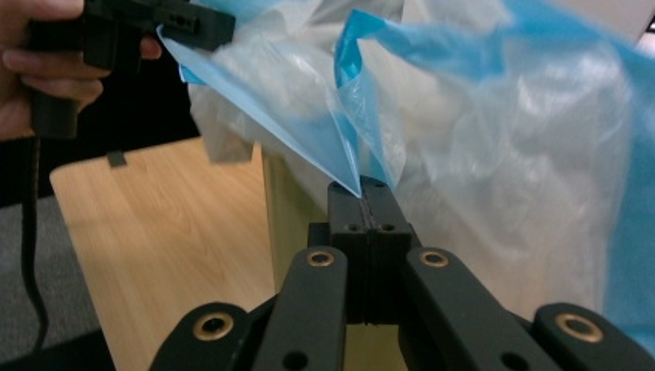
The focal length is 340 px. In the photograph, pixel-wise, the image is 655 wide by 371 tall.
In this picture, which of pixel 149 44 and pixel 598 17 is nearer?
pixel 149 44

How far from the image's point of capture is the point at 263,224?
0.39m

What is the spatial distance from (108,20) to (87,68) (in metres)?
0.04

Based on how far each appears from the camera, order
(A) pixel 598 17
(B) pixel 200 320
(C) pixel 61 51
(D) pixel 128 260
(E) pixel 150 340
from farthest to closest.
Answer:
(A) pixel 598 17, (D) pixel 128 260, (E) pixel 150 340, (C) pixel 61 51, (B) pixel 200 320

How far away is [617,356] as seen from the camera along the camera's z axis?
0.05 metres

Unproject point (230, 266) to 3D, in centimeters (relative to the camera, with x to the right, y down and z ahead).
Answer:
(-9.4, 8.0, 33.0)

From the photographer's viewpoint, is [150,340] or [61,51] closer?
[61,51]

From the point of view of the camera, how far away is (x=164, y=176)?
0.45 m

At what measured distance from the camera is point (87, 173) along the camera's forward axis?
44.5cm

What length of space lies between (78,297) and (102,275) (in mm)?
935

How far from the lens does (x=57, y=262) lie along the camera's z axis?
110.3cm

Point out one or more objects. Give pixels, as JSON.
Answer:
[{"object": "film", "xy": [340, 146]}]

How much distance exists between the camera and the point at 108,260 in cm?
32.3

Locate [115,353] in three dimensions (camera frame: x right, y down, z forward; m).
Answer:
(-0.157, 0.125, 0.248)

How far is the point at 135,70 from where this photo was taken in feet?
0.76

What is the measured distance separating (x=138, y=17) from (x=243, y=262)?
22.7 centimetres

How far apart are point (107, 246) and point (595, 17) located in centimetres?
185.8

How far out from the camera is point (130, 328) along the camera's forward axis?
0.27m
